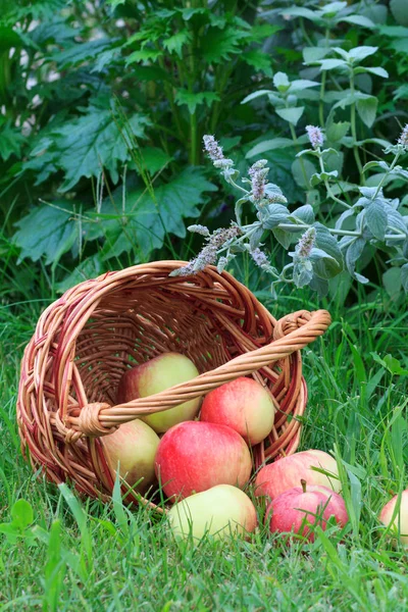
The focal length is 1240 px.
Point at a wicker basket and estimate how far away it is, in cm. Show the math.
Location: (140, 335)
Endpoints: (17, 402), (326, 313)
Span in pixels = sqrt((326 - 17)**2 + (402 - 313)**2) = 322 px
Physical span ~ 27.0 cm
Depth = focal length * physical span / span in pixels = 1240 * 27.0 / 322 = 104.0 cm
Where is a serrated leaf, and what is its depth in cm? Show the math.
Location: (94, 145)
Endpoints: (53, 163), (148, 119)
Span in pixels = sqrt((148 - 53)**2 + (163 - 119)**2) = 105 px
Physical span ~ 11.4 cm
Depth = focal length * physical span / span in pixels = 1240 * 11.4 / 105 = 134.6 cm
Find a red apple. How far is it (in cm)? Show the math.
Location: (201, 458)
Endpoints: (155, 463), (249, 453)
Span in pixels = sqrt((249 - 155)**2 + (463 - 453)**2) = 95 px
Physical span ~ 7.4 cm
Depth = focal length * physical span / span in pixels = 1240 * 7.4 / 95 = 96.6 cm
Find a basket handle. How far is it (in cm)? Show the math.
Location: (206, 381)
Endpoints: (65, 439), (330, 320)
Span in pixels = sqrt((330 - 65)**2 + (439 - 320)**2) = 290 px
Physical span ~ 21.7 cm
Depth = focal length * physical span / span in pixels = 1240 * 21.7 / 290 = 92.8 cm
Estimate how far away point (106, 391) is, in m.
1.102
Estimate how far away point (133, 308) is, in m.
1.093
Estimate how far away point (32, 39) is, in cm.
149.2
